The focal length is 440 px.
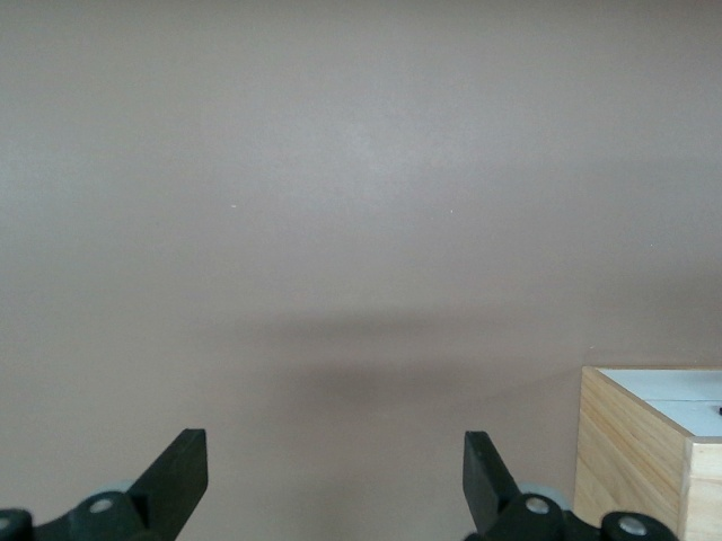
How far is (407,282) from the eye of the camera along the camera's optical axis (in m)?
0.558

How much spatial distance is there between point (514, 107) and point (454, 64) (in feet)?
0.294

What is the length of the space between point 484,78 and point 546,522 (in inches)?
20.65

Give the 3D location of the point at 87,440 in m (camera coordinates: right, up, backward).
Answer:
(-0.383, -0.228, -0.599)

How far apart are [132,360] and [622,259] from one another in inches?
25.61

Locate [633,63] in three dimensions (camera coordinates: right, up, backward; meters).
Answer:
(0.319, 0.252, -0.515)

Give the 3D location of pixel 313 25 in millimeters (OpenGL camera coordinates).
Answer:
(-61, 298, -517)

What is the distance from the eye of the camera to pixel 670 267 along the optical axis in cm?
54.8

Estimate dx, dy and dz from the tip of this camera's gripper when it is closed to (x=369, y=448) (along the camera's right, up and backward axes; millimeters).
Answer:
(17, -172, -426)

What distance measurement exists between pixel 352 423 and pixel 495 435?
193 mm

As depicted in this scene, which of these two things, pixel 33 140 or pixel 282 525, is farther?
pixel 282 525

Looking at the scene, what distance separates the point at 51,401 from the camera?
0.593 metres

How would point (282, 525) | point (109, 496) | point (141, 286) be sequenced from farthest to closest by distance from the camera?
point (282, 525) > point (141, 286) > point (109, 496)

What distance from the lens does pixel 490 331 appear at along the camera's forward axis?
564 mm

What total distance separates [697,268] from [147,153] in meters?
0.707

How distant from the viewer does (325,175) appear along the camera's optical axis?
21.33 inches

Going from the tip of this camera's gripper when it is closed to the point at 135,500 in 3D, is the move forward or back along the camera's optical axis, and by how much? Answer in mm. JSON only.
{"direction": "back", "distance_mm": 51}

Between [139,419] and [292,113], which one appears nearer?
[292,113]

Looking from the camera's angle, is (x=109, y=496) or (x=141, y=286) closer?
(x=109, y=496)

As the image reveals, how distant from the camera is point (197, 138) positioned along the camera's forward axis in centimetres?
53.9

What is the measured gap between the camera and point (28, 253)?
22.24 inches

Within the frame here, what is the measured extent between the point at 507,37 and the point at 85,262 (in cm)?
59.7

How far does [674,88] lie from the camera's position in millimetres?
518

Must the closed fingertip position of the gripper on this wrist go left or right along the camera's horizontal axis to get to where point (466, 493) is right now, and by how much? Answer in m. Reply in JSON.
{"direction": "right", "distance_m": 0.044}

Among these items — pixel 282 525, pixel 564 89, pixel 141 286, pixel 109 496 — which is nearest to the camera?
pixel 109 496

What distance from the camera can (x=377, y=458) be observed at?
591 millimetres

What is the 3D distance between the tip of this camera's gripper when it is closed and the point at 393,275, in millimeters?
401
